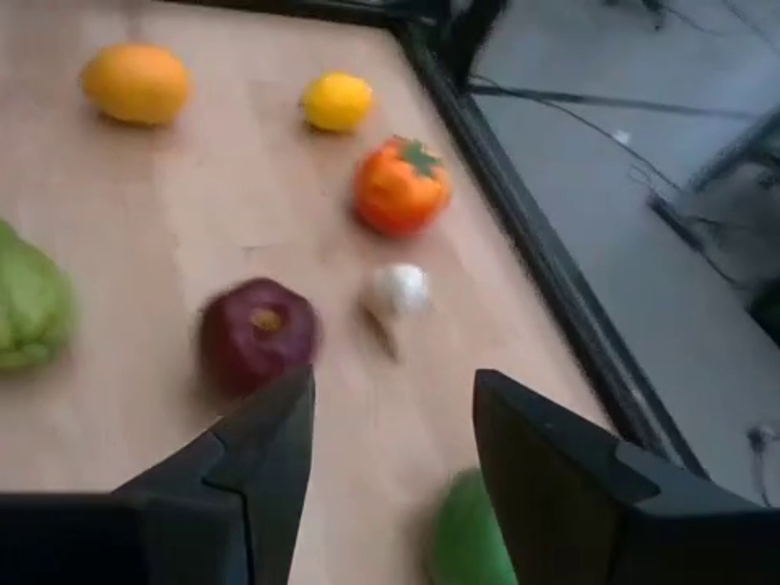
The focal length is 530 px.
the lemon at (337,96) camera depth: 46.6 cm.
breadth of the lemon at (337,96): 5.6 cm.
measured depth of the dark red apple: 27.4 cm.
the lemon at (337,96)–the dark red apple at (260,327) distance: 27.5 cm.
